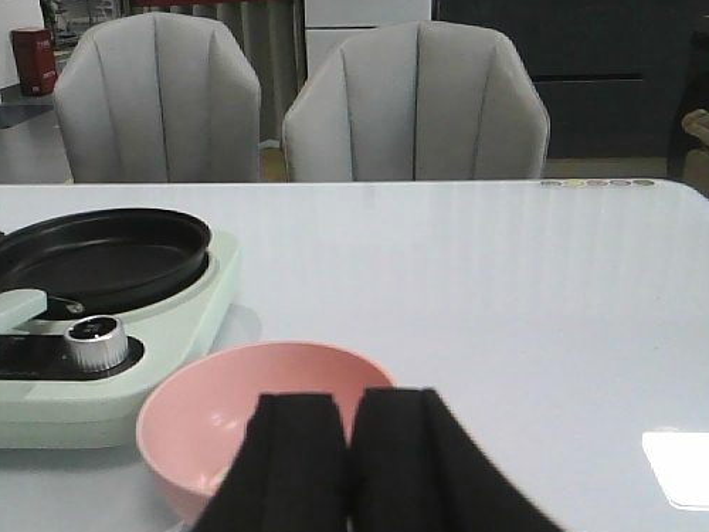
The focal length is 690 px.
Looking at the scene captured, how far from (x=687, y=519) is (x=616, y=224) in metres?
0.43

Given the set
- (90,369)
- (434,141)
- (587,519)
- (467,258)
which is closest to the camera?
(587,519)

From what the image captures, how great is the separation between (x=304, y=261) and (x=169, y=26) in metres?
1.26

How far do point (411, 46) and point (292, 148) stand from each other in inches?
12.24

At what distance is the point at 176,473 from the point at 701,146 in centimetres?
154.5

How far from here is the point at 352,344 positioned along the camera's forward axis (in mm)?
523

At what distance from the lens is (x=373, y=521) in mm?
86

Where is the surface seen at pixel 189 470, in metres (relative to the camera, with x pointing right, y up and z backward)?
(-0.086, -0.106, -0.363)

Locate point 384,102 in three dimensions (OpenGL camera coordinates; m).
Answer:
(0.058, 0.311, -1.320)

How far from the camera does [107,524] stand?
363mm

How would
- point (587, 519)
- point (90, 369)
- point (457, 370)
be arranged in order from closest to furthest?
point (587, 519)
point (90, 369)
point (457, 370)

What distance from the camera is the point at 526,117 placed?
120.2 cm

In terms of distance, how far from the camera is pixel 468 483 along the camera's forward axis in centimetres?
8.5

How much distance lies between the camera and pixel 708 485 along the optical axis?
1.252ft

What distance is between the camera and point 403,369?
0.49 meters

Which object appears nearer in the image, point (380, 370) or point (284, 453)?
point (284, 453)

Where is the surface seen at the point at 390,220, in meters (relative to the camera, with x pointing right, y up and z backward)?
(0.040, 0.050, -0.764)

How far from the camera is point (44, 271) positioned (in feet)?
1.70

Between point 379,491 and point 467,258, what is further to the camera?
point 467,258

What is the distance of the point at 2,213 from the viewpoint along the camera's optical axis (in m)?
0.82

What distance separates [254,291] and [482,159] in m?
0.78

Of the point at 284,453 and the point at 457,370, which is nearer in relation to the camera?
the point at 284,453

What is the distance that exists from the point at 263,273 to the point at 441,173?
2.464 ft
